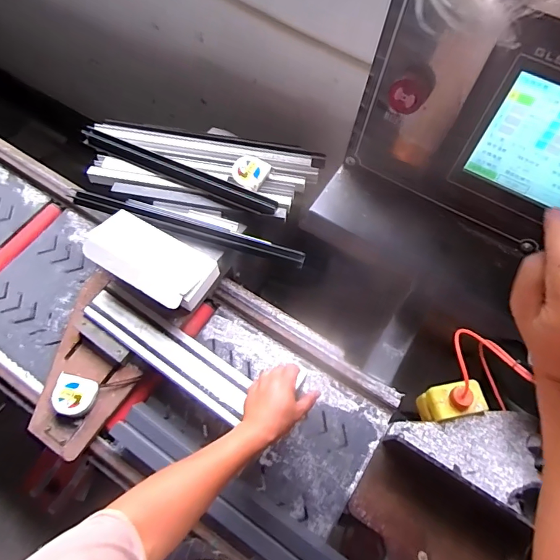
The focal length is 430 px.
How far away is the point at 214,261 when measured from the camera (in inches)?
29.77

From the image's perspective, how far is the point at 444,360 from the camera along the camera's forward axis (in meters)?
0.835

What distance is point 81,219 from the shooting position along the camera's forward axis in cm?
98.4

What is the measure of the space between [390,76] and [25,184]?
0.973 metres

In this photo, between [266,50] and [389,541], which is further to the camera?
[266,50]

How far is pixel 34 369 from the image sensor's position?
0.826 metres

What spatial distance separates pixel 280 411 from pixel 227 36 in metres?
0.862

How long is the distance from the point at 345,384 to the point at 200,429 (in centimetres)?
28.7

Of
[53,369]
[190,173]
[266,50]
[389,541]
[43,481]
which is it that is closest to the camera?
[389,541]

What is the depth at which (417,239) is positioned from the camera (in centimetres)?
82.5

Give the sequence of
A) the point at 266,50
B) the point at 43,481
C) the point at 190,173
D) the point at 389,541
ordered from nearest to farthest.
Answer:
the point at 389,541 → the point at 190,173 → the point at 266,50 → the point at 43,481

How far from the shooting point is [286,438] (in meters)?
0.771

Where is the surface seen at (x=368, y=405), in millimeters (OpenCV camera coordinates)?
(160, 227, 771)

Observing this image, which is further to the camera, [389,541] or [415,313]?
[415,313]

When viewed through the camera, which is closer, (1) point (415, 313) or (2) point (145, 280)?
(2) point (145, 280)

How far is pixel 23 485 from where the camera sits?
1406 millimetres

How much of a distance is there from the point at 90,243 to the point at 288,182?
398 mm

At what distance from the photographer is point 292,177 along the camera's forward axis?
877mm

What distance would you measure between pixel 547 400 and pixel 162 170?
77.5 cm

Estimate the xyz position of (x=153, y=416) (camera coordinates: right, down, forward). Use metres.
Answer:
(-0.233, 0.252, 0.786)

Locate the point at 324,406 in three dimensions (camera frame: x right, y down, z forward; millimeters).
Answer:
(83, 234, 788)

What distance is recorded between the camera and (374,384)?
31.08 inches

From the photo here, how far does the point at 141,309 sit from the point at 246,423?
1.068 ft
